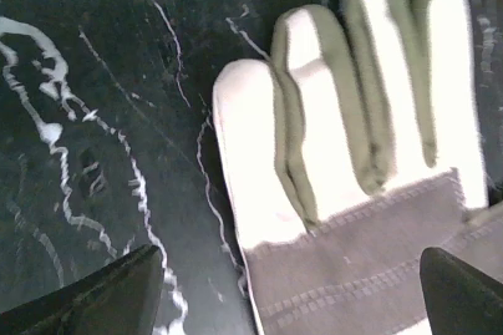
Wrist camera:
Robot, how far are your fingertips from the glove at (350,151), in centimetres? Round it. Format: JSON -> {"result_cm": 8}
